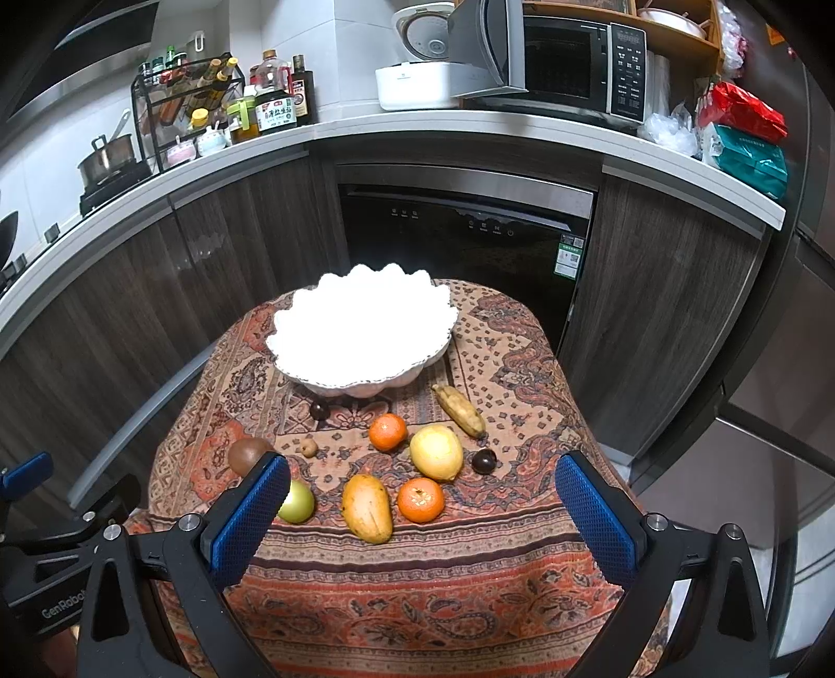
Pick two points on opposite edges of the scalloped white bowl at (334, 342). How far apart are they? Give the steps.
Real span ≈ 27.4 cm
Opposite edges: (275, 359), (450, 301)
Apparent span = √((450 − 275)² + (359 − 301)²) = 184 px
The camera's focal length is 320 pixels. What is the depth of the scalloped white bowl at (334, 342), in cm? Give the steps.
Depth = focal length × real span ÷ apparent span = 320 × 27.4 ÷ 184 = 47.7 cm
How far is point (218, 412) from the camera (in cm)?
42.0
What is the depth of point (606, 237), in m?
0.465
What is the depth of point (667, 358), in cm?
52.4
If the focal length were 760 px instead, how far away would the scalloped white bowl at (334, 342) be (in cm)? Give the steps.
Depth = focal length × real span ÷ apparent span = 760 × 27.4 ÷ 184 = 113.2 cm
